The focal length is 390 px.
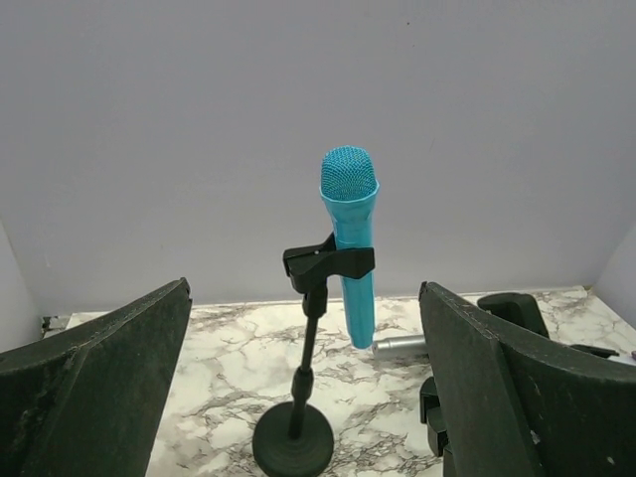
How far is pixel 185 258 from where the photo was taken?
2.205 ft

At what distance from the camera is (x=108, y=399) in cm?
9.4

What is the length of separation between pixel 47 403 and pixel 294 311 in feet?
2.22

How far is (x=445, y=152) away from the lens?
660 millimetres

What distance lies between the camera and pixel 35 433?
0.232 feet

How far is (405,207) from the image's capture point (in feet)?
2.31

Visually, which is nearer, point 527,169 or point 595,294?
point 527,169

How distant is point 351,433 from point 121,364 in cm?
51.6

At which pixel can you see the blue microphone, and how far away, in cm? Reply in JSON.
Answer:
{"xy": [350, 238], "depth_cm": 34.6}

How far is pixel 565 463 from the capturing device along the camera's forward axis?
6.6cm

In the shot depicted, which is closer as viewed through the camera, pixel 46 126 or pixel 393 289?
pixel 46 126

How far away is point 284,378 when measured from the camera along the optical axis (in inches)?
24.14

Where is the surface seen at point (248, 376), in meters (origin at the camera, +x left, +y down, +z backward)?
(0.112, 0.208, -0.607)

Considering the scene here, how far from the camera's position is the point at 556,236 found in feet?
2.71

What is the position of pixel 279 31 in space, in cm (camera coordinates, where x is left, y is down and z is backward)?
(5.4, -27.9, -50.9)

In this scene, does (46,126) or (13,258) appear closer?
(46,126)

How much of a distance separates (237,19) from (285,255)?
1.086 ft

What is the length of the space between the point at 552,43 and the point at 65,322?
0.91m
